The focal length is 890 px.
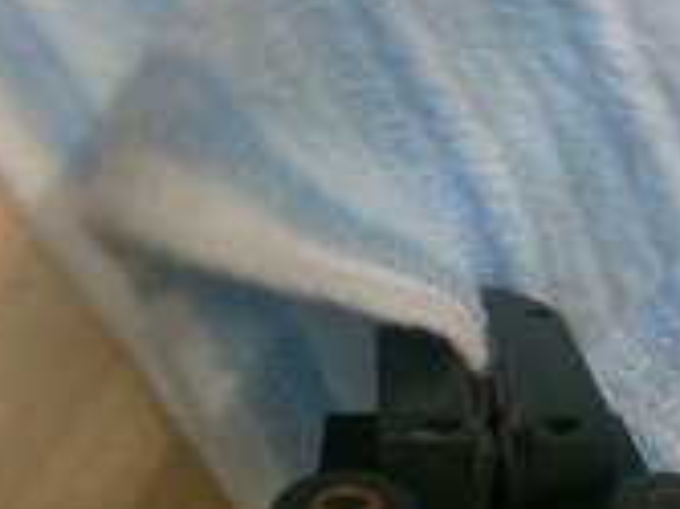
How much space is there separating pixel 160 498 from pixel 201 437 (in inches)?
0.45

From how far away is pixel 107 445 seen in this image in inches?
4.68

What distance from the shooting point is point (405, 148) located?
12.3 cm

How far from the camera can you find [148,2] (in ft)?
0.39

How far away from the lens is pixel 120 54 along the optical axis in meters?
0.12

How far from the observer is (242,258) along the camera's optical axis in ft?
0.35

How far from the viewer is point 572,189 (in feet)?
0.40

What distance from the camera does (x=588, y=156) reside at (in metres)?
0.12

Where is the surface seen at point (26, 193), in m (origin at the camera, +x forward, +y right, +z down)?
(0.125, -0.043, -0.008)

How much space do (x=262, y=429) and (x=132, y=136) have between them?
0.04 meters

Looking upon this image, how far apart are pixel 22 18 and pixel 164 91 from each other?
33 millimetres

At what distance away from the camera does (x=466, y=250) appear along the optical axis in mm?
121

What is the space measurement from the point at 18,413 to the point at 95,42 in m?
0.05

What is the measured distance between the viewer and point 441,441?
8.1 cm

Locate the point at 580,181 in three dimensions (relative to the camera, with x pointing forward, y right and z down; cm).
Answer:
(12.3, 3.4, -1.0)

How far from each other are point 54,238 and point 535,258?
0.06 metres

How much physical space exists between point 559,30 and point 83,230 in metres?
0.07

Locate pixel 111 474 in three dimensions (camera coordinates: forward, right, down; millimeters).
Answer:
(123, -32, 31)
